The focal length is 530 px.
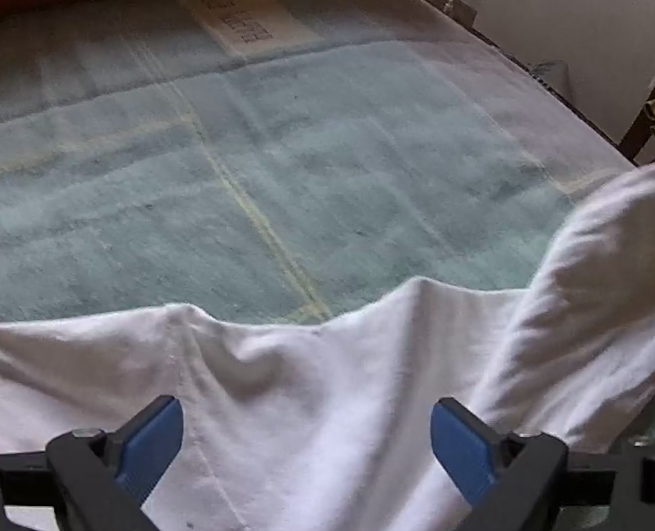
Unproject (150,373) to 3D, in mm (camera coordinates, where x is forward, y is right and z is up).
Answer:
(179, -63, -38)

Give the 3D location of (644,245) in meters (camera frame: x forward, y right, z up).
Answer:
(0.238, 0.164, 0.011)

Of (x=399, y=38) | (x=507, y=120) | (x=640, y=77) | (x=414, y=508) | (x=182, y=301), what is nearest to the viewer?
(x=414, y=508)

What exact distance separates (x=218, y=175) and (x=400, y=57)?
0.20 m

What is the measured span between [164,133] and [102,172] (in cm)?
4.5

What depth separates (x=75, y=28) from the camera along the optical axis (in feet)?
1.14

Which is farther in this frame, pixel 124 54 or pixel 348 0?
pixel 348 0

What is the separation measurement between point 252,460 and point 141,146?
18.4cm

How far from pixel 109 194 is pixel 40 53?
0.556 ft

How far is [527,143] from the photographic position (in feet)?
1.12

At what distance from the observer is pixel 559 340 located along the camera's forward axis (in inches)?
8.52

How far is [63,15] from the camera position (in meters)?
0.36

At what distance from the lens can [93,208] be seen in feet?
0.79

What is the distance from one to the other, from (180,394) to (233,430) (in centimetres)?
2.3

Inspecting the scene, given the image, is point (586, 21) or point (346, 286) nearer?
point (346, 286)

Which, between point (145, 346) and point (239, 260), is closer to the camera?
point (145, 346)

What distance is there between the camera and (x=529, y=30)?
1392 mm

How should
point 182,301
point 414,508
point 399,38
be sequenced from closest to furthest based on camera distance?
1. point 414,508
2. point 182,301
3. point 399,38

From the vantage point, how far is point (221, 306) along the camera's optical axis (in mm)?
218

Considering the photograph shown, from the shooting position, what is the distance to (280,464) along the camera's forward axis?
174 mm

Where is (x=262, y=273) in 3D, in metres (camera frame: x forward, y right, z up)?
(0.234, -0.029, -0.003)

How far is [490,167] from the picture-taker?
312mm

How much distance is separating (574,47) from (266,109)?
4.320 ft
